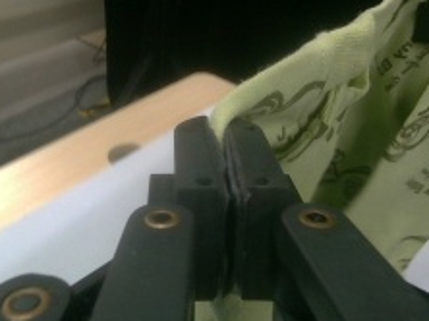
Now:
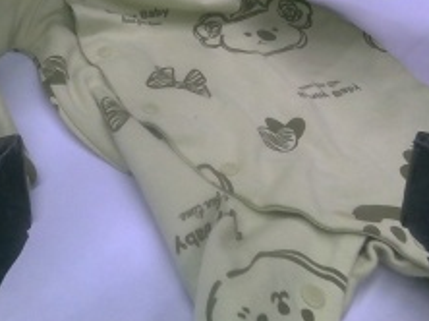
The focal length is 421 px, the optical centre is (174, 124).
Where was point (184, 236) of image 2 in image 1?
out of view
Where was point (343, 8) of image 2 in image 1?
hidden
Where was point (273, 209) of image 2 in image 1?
out of view
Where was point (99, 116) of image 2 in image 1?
out of view
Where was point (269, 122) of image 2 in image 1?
out of view
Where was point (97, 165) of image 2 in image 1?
out of view
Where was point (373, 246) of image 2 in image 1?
out of view
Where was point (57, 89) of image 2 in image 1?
out of view
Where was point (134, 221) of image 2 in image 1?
out of view
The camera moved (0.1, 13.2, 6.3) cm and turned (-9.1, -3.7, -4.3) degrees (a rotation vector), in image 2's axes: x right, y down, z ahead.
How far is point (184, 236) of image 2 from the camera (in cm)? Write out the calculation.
In image 1: out of view, so can't triangulate
Estimated depth ~ 17.3 cm
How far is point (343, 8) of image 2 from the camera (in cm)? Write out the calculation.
In image 1: hidden, so can't triangulate
Estimated depth ~ 35.8 cm
